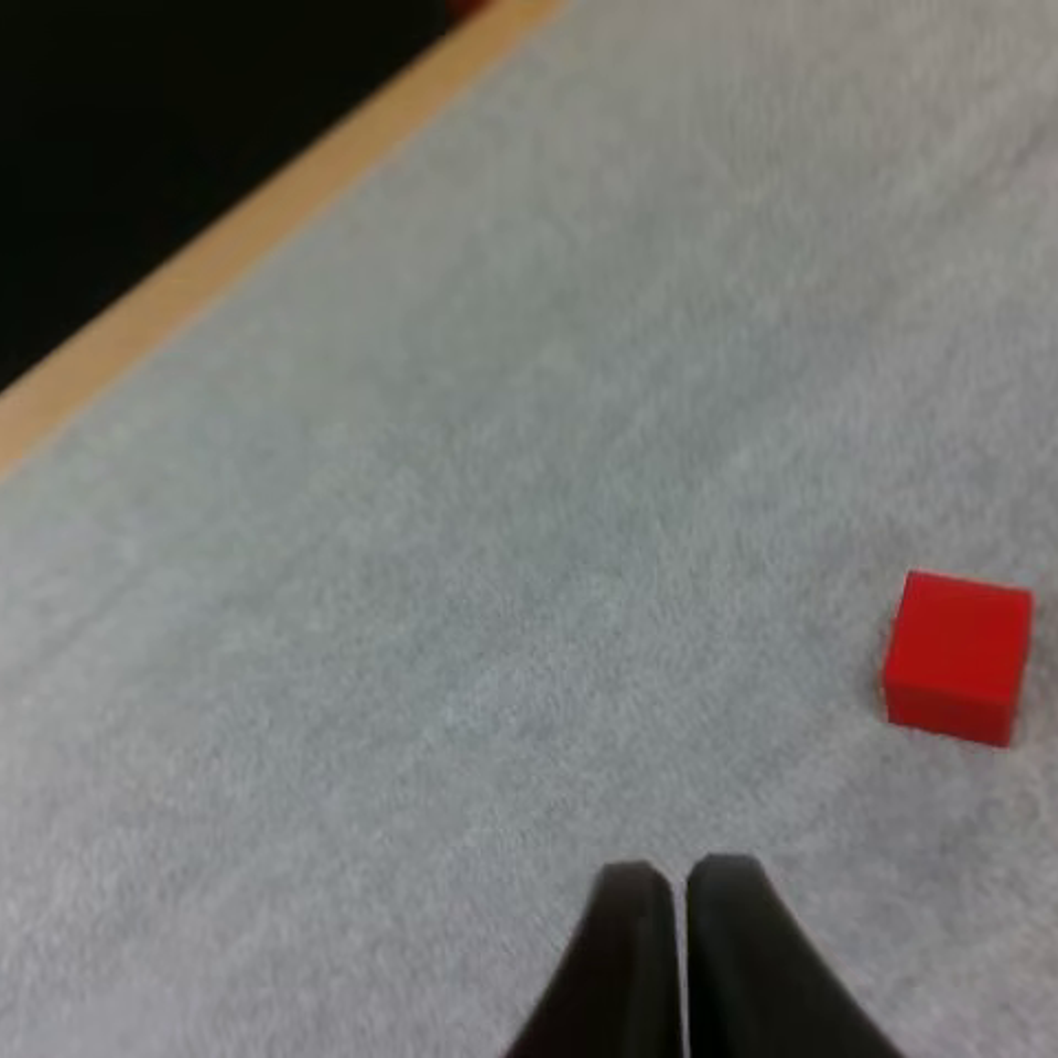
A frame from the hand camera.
(1) Planning a pinch grasp: is the red cube located at x=955, y=660 narrower than the 1 inch finger gap? Write 1 for yes and 0 for no.
Solution: 0
(2) Find the depth of the red cube located at x=955, y=660.
Solution: Approximately 16.2 inches.
